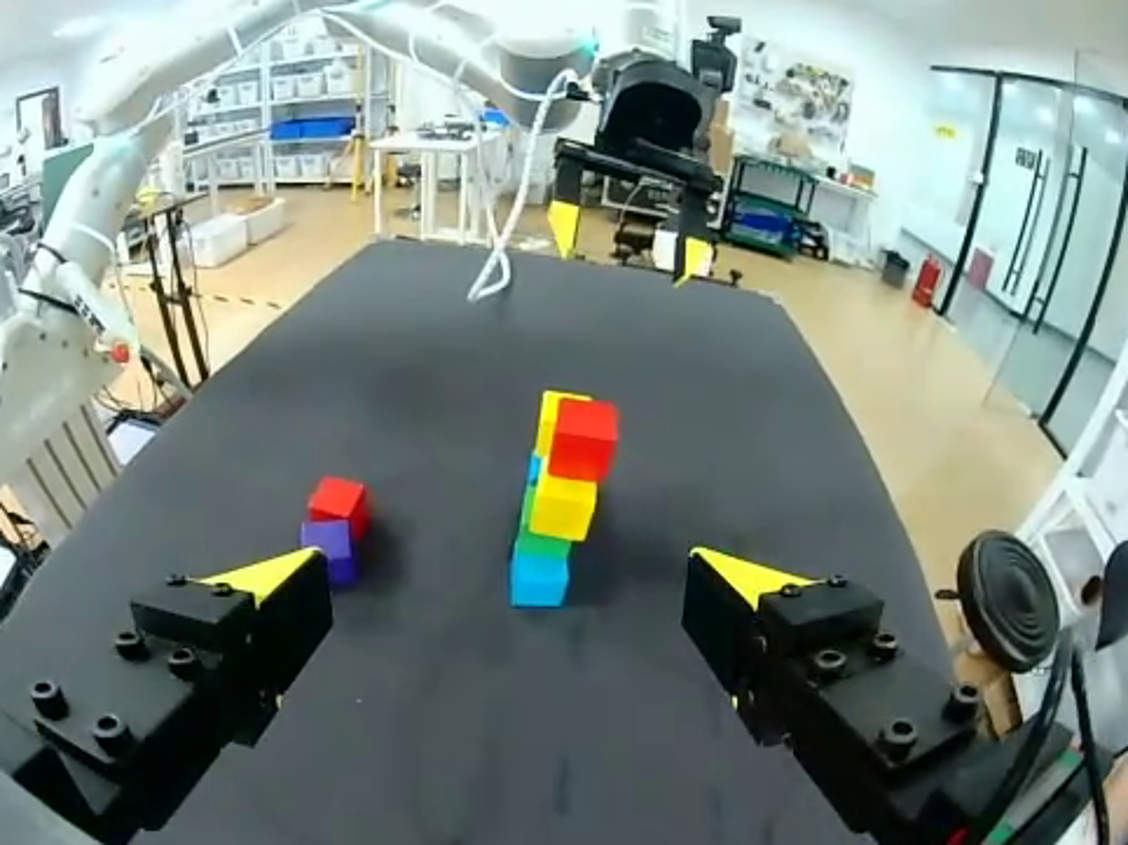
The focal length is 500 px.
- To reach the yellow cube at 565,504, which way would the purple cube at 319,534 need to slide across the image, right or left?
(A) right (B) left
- A
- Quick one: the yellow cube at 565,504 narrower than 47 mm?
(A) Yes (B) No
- A
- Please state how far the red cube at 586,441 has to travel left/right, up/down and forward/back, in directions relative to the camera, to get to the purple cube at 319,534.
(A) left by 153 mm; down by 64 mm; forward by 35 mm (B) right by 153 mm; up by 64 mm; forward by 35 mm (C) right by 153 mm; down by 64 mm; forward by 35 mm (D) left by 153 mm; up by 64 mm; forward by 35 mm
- A
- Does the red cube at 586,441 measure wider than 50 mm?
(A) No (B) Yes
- A
